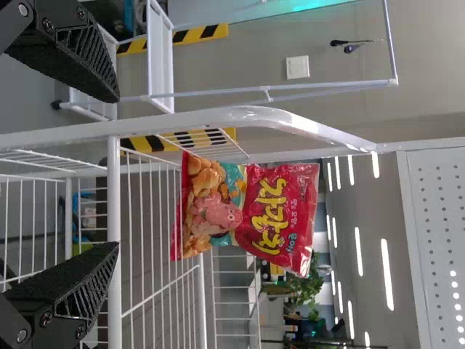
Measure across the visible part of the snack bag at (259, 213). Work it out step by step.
Real size ≈ 20.8 cm
Edge pixels: (178, 204), (313, 220)
Size in pixels = √((313 - 178)² + (220 - 204)²) = 136 px
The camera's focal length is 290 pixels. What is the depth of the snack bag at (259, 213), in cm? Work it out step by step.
Distance from the camera = focal length × real size / size in pixels = 290 × 20.8 / 136 = 44.4 cm
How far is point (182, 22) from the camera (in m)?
1.77
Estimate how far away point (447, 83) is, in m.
1.37
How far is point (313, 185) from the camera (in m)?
0.45
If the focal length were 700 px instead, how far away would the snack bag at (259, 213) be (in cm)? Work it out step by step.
Distance from the camera = focal length × real size / size in pixels = 700 × 20.8 / 136 = 107.1 cm
